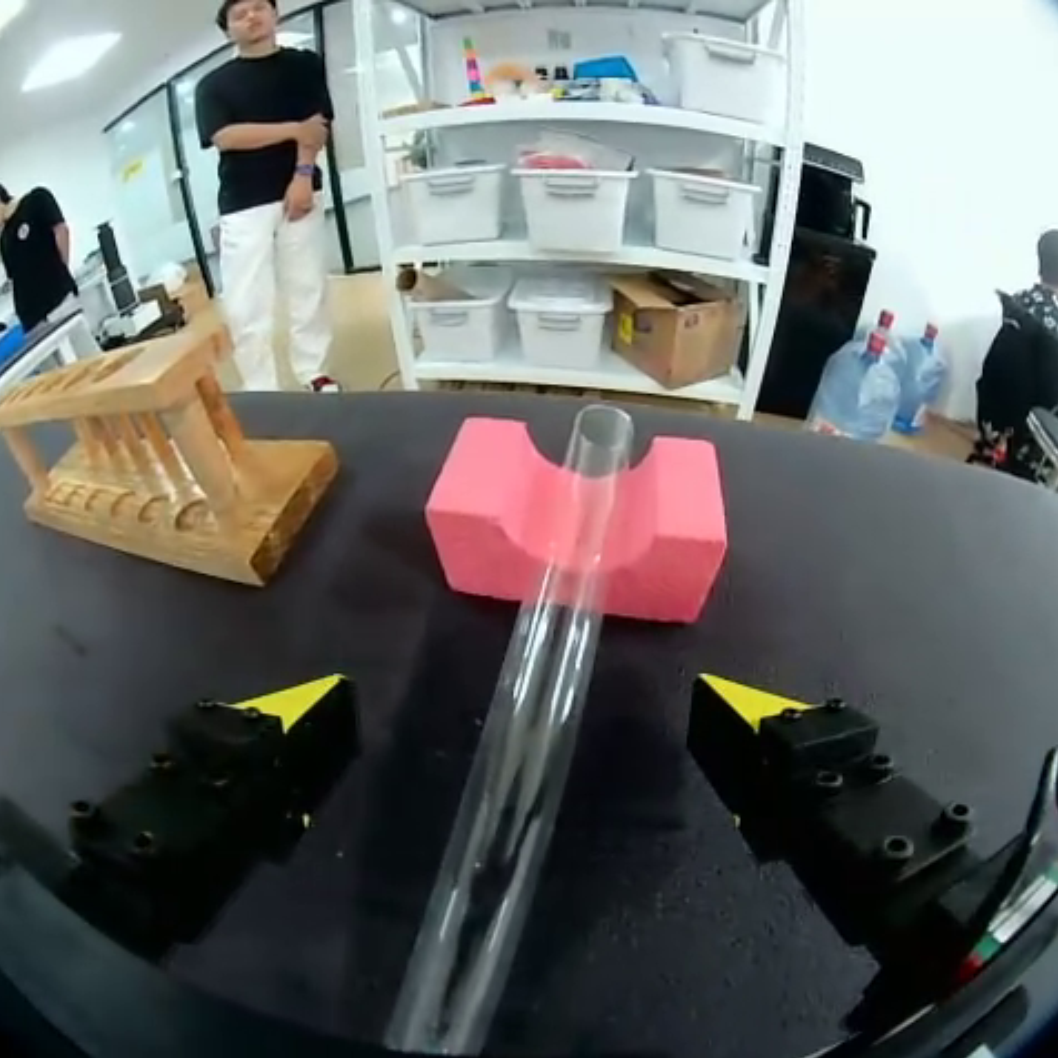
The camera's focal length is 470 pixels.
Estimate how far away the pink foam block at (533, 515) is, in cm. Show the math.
Real size ≈ 7.8 cm
Edge pixels: (428, 504), (726, 535)
Size in the image = sqrt((726 - 428)^2 + (535 - 504)^2) = 300 px
Distance = focal length * real size / size in the image = 470 * 7.8 / 300 = 12.2 cm
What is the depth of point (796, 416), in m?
1.527
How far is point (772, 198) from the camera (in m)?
1.112
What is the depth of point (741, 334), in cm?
135.2
